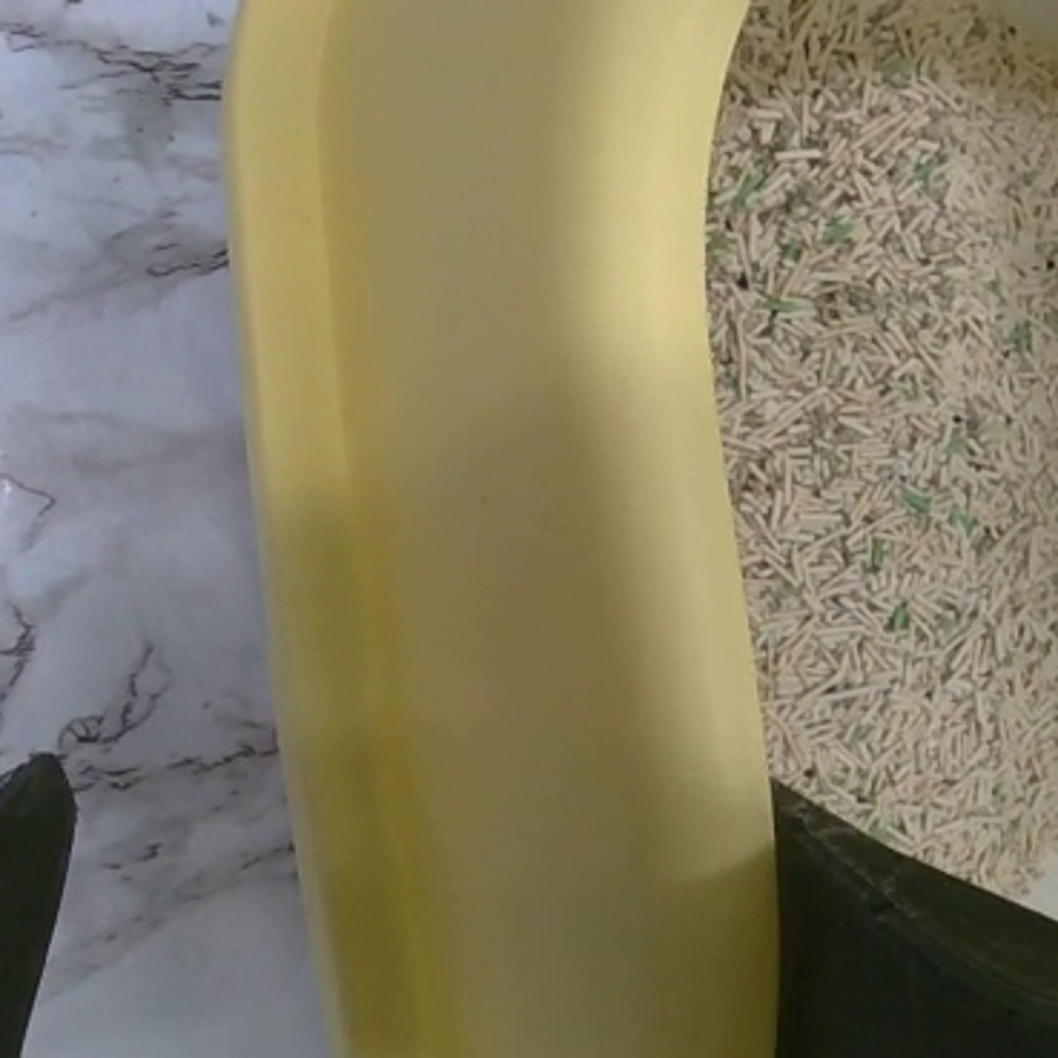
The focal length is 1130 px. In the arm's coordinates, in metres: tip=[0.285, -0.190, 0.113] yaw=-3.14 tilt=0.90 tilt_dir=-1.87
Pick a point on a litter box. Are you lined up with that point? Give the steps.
Litter box: pixel (471, 124)
Spot straight below the gripper: (357, 776)
Error right in the image ≈ 0.005 m
Error up in the image ≈ 0.080 m
Image right, in the arm's axes = (cos(yaw), sin(yaw)) = (cos(-3.14), sin(-3.14)) = (-1.000, -0.002)
Image up, in the arm's axes = (-sin(yaw), cos(yaw)) = (0.002, -1.000)
Move = error right · image right + error up · image up = 0.005 · (-1.000, -0.002) + 0.080 · (0.002, -1.000) = (-0.005, -0.080) m
Goal = tip + move = (0.285, -0.190) + (-0.005, -0.080) = (0.280, -0.270) m
Length of the move = √((-0.005)² + (-0.080)²) = 0.080 m
Lined up (within 0.02 m)? 0.080 ≥ 0.02, so no
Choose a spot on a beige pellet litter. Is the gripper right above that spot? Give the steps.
Beige pellet litter: pixel (930, 205)
Spot straight below the gripper: (357, 776)
Error right in the image ≈ 0.143 m
Error up in the image ≈ 0.113 m
Image right, in the arm's axes = (cos(yaw), sin(yaw)) = (cos(-3.14), sin(-3.14)) = (-1.000, -0.002)
Image up, in the arm's axes = (-sin(yaw), cos(yaw)) = (0.002, -1.000)
Move = error right · image right + error up · image up = 0.143 · (-1.000, -0.002) + 0.113 · (0.002, -1.000) = (-0.143, -0.113) m
Goal = tip + move = (0.285, -0.190) + (-0.143, -0.113) = (0.142, -0.303) m
Length of the move = √((-0.143)² + (-0.113)²) = 0.182 m
Lined up (within 0.02 m)? 0.182 ≥ 0.02, so no
